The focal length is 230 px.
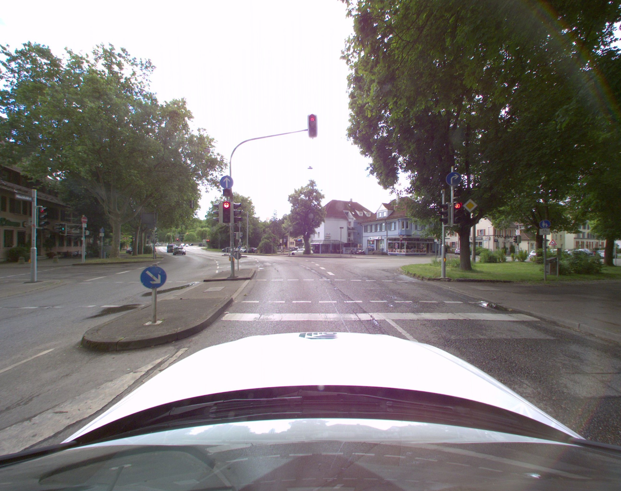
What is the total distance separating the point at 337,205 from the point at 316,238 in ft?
35.0

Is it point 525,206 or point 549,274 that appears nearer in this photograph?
point 549,274

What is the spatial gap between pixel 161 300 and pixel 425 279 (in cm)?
1015

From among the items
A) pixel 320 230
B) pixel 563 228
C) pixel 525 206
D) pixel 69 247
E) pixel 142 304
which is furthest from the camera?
pixel 320 230

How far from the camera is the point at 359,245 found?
5326 centimetres

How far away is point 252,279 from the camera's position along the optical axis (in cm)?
1037

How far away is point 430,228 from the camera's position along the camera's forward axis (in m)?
14.2

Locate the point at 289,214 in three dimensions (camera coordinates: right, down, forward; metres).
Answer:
(-3.89, -4.51, 36.11)

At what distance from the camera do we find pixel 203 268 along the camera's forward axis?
16149 mm

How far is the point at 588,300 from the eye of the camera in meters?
6.69

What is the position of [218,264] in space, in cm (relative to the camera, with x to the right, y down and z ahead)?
(-829, 170, 2006)

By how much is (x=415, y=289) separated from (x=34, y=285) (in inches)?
604

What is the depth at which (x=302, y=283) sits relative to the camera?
9369 mm

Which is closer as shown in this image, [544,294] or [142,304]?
[142,304]

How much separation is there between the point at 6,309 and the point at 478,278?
52.2ft

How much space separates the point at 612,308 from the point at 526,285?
4.29 m

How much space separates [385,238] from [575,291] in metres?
40.0

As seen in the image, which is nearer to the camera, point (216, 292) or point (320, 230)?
point (216, 292)

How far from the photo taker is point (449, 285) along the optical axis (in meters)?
8.88

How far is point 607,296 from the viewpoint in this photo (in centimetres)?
731

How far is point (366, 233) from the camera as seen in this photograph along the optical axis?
5359cm

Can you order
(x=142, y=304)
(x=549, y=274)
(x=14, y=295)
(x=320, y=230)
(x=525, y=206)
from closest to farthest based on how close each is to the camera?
(x=142, y=304), (x=14, y=295), (x=549, y=274), (x=525, y=206), (x=320, y=230)

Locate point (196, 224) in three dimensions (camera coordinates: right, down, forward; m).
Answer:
(-27.29, -4.52, 53.37)
